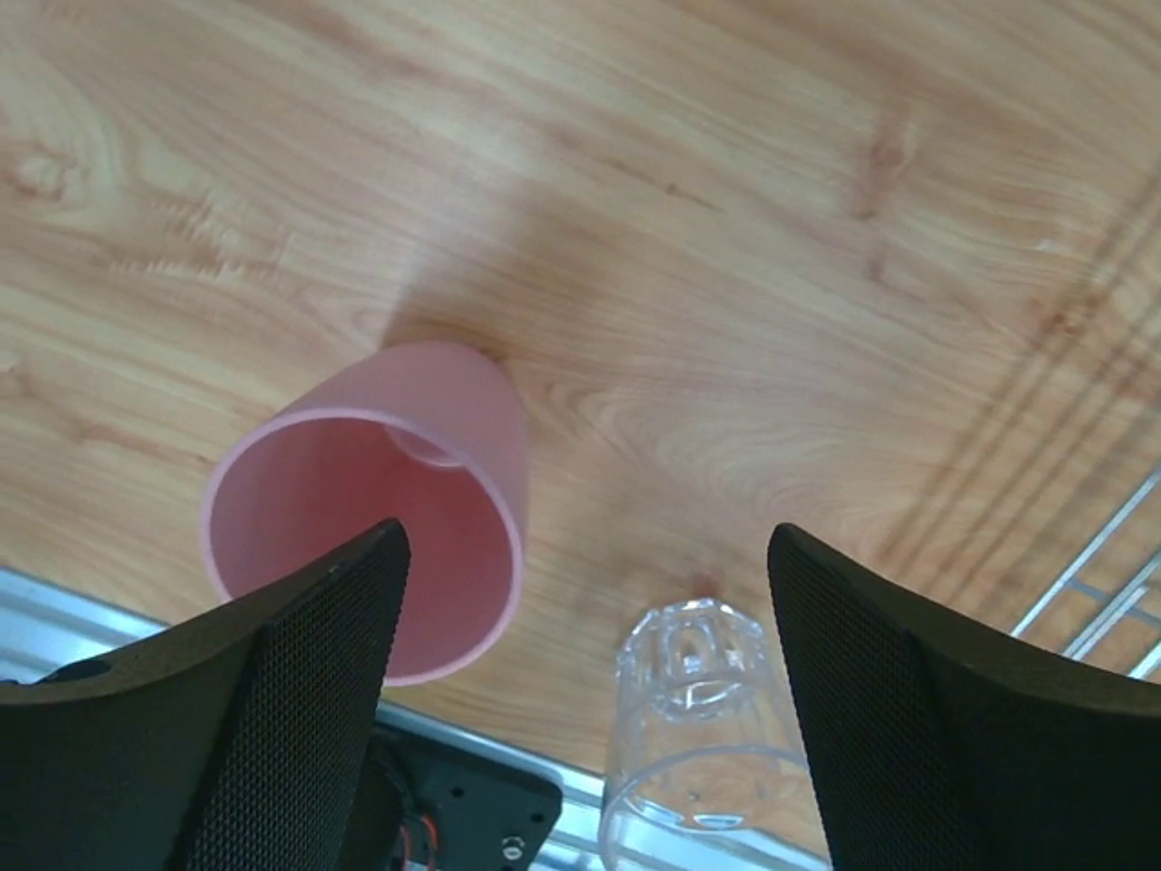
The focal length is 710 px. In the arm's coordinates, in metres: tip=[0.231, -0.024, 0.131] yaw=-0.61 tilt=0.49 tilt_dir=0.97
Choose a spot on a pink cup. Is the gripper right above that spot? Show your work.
Pink cup: at (329, 449)
Going straight down, the gripper lands at: (591, 379)
Gap right in the picture ≈ -0.082 m
Gap up in the picture ≈ -0.011 m
Picture right, in the arm's axes = (cos(yaw), sin(yaw)) = (cos(-0.61), sin(-0.61)) = (0.820, -0.573)
Picture up, in the arm's axes = (-sin(yaw), cos(yaw)) = (0.573, 0.820)
Move = gap right · picture right + gap up · picture up = -0.082 · (0.820, -0.573) + (-0.011) · (0.573, 0.820) = (-0.074, 0.038) m
Target = tip + move = (0.231, -0.024) + (-0.074, 0.038) = (0.157, 0.014) m
Length of the move = √((-0.074)² + 0.038²) = 0.083 m
Lined up (within 0.02 m)? 0.083 ≥ 0.02, so no
